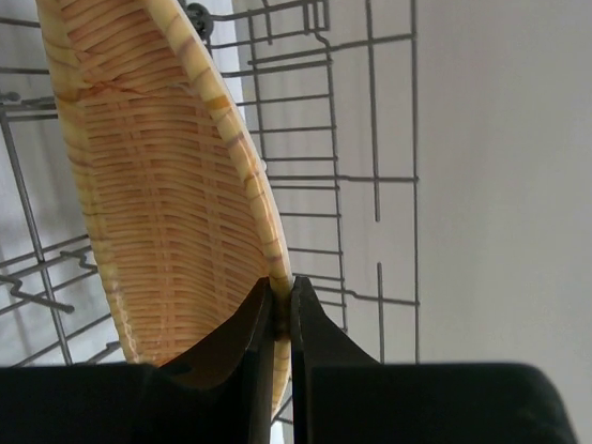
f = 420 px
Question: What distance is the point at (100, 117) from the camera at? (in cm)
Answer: 16.6 centimetres

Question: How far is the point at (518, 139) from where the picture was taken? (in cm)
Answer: 43.6 centimetres

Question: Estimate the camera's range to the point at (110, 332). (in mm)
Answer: 364 millimetres

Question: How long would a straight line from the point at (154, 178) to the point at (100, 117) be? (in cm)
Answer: 3.1 centimetres

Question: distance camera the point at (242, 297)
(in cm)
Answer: 17.2 centimetres

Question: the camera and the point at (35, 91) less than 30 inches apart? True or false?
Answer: True

